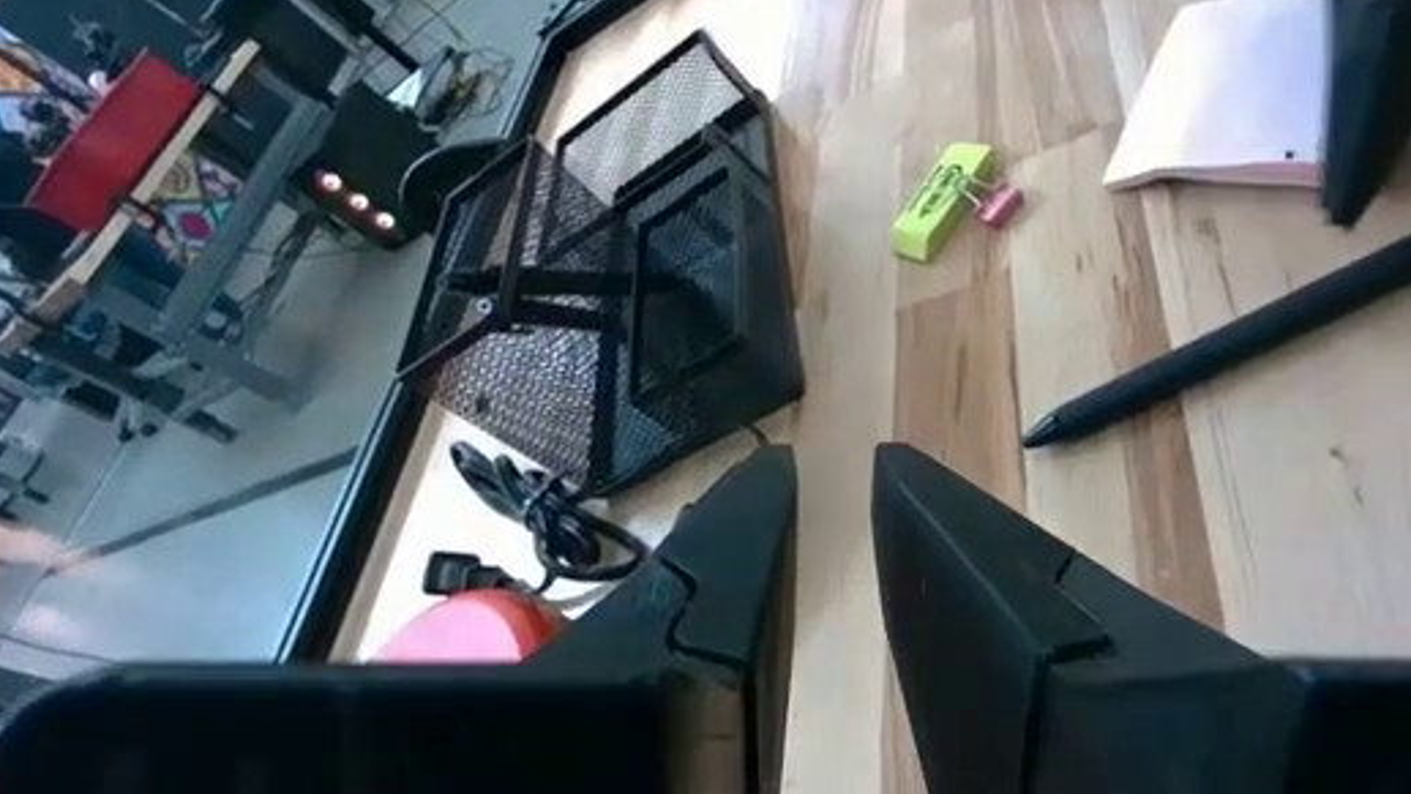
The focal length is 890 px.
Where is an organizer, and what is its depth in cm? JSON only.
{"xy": [604, 342], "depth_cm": 34.3}
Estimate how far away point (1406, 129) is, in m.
0.206
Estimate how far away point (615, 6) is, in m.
0.686
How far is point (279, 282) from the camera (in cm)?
368.4
